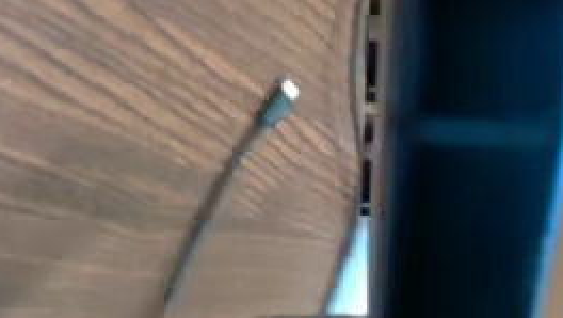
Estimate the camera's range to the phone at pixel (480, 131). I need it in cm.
about 4.1 cm
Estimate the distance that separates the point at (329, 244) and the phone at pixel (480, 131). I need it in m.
about 0.529 m
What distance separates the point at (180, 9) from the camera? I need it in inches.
about 12.2 in
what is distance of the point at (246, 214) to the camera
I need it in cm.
about 43.1 cm
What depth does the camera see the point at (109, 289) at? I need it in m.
about 0.344 m
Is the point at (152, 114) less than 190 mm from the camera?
no
